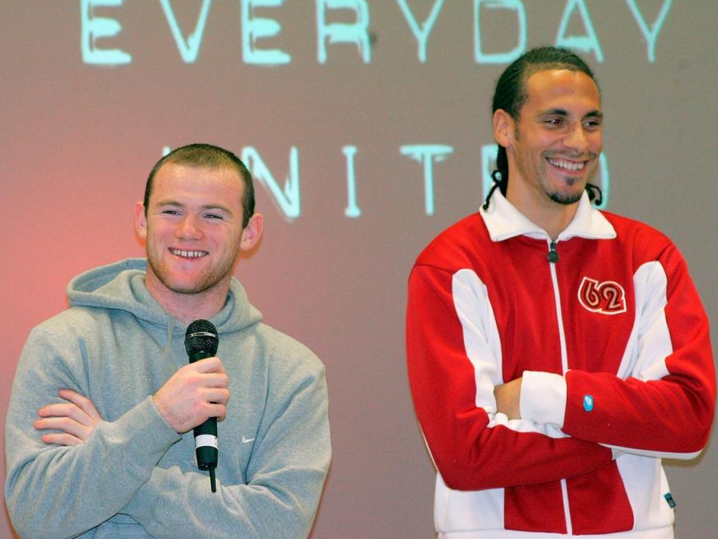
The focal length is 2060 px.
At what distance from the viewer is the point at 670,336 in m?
4.73

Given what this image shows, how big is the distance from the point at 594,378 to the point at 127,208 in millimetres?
2467

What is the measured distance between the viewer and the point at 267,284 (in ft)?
21.7

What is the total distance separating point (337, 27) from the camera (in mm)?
6763

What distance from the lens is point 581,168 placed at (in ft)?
16.7

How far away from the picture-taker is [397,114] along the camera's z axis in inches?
266

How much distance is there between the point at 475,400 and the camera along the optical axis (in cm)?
453

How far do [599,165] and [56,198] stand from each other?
1809 mm

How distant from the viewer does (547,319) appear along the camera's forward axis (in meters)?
4.80

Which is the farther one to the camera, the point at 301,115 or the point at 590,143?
the point at 301,115

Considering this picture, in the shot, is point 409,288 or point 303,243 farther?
point 303,243

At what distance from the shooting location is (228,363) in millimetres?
4804

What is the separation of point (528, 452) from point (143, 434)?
862 mm

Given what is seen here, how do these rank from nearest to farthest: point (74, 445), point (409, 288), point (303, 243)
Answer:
point (74, 445)
point (409, 288)
point (303, 243)

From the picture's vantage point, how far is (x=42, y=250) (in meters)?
6.52

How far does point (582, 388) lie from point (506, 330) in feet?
1.26

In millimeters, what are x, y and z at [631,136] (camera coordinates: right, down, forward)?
(917, -446, 6923)

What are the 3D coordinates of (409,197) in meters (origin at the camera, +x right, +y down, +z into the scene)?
(0.17, -0.23, 6.72)

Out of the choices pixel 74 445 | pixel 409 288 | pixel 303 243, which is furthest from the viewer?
pixel 303 243

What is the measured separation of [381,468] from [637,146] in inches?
55.5

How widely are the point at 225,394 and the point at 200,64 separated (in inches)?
105

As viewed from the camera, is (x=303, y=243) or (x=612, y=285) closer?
(x=612, y=285)

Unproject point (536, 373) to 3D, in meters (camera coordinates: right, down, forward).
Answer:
(0.39, 0.23, 4.57)
